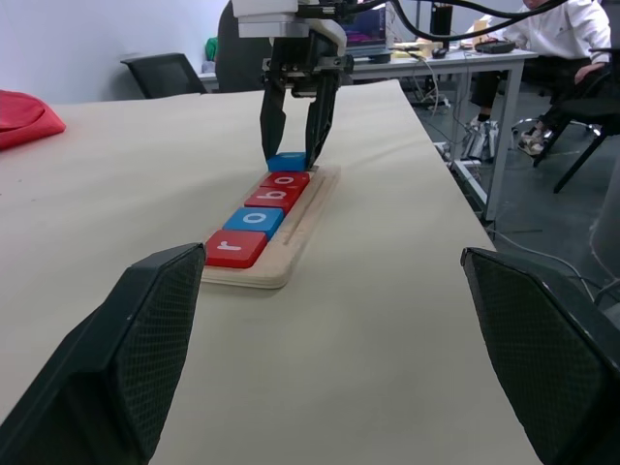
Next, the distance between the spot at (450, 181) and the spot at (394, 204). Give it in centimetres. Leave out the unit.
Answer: 5.9
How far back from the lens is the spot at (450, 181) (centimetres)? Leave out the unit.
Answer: 28.5
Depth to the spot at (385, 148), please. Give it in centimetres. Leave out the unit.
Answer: 35.2
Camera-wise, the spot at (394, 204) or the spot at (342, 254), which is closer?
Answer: spot at (342, 254)
